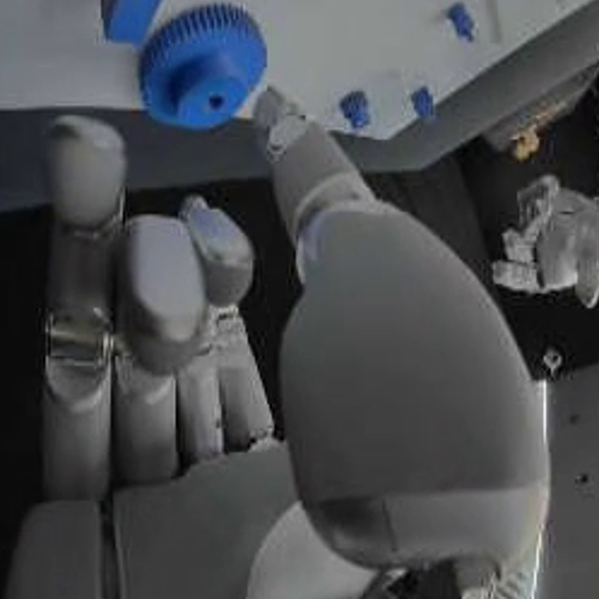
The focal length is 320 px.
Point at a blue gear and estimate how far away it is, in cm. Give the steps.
Pixel: (203, 66)
Edges: (203, 8), (203, 128)
Span in pixels = 128 - 8 = 120 px
Actual span: about 4.6 cm
Depth = focal length * actual span / span in pixels = 320 * 4.6 / 120 = 12.3 cm
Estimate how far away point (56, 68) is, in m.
0.102
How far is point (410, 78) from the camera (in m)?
0.246
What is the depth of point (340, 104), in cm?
24.0
